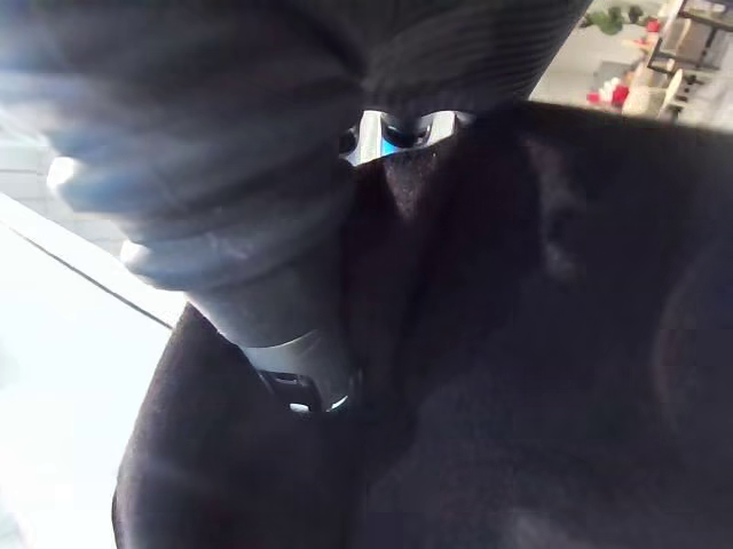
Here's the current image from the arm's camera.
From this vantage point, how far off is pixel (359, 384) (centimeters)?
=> 8.1 cm
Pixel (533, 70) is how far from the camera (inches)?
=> 3.1 in
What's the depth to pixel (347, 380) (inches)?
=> 3.2 in
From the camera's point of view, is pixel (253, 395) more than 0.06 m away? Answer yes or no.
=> yes
